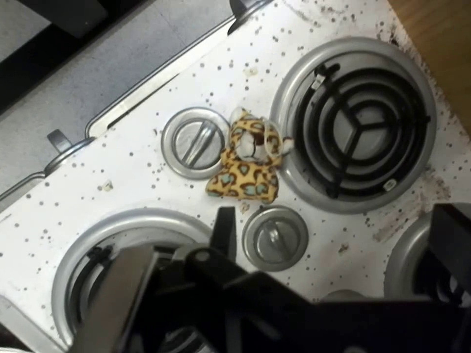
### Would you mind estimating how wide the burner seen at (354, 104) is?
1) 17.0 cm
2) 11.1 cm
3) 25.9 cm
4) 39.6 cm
2

